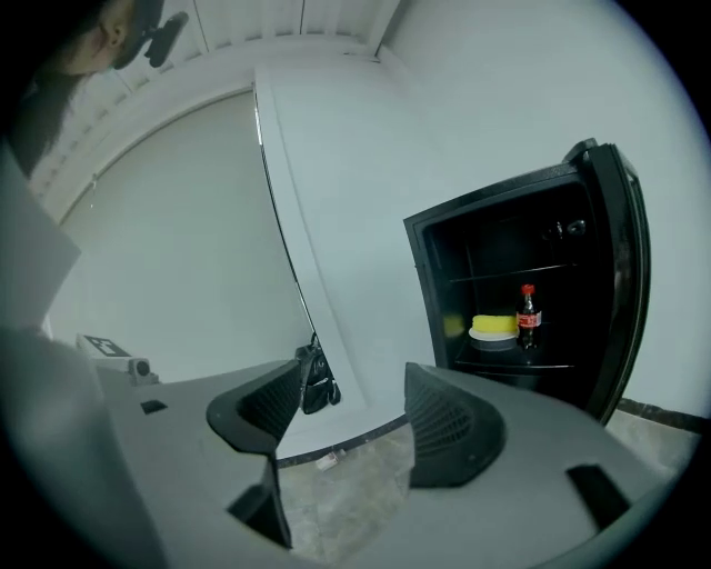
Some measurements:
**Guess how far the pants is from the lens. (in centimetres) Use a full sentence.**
I don't see any pants in this image.

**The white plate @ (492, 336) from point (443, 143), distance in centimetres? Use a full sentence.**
From the white plate @ (492, 336) to point (443, 143) it is 107.5 centimeters.

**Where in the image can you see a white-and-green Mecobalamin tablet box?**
I can't see the white-and-green Mecobalamin tablet box here.

